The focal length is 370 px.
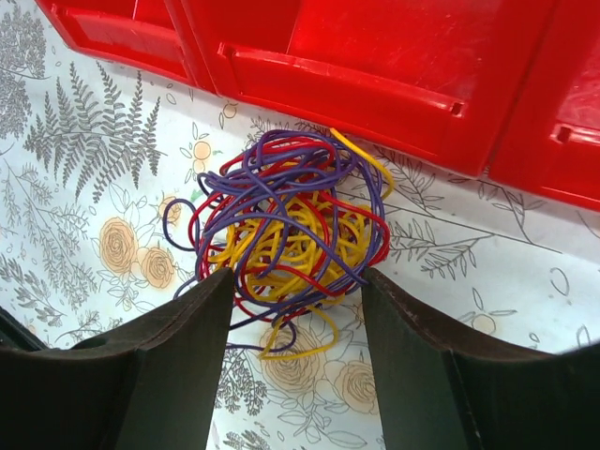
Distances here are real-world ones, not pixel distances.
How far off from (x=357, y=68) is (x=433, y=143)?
0.220 ft

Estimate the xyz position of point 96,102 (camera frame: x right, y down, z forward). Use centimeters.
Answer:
(-14.5, -9.0, 25.8)

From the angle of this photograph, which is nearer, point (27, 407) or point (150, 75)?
point (27, 407)

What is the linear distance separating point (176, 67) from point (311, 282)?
121mm

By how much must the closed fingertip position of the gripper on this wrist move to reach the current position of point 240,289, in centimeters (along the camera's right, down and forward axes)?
(-2.4, 0.6, 0.4)

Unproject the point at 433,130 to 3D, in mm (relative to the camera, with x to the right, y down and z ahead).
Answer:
(44, -33, 122)

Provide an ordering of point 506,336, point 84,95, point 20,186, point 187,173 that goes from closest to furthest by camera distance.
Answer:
point 506,336
point 187,173
point 84,95
point 20,186

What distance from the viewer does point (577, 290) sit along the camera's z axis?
0.139m

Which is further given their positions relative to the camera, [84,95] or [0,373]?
[84,95]

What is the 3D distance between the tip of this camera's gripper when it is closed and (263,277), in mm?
14

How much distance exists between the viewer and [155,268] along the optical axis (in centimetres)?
24.0

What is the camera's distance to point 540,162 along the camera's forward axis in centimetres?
10.8

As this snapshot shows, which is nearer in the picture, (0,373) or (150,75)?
(0,373)

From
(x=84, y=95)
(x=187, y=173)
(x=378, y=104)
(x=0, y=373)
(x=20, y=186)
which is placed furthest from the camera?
(x=20, y=186)

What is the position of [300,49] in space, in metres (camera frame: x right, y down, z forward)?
(0.000, -0.090, 0.183)

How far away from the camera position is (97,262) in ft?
0.875

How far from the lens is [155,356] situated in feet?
0.229

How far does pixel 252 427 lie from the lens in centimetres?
21.2

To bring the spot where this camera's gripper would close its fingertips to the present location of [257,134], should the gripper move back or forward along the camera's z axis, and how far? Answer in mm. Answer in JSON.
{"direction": "forward", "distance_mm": 50}

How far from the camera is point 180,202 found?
0.226 meters

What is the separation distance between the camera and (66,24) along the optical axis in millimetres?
200

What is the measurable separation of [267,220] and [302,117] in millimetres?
45

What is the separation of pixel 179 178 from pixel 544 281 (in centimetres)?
19.7

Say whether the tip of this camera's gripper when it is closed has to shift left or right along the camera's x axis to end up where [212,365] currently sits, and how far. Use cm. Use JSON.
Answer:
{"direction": "left", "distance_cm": 2.6}

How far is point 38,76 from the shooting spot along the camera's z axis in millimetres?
288

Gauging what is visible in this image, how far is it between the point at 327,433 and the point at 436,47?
19.2 cm

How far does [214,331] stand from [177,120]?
0.156 metres
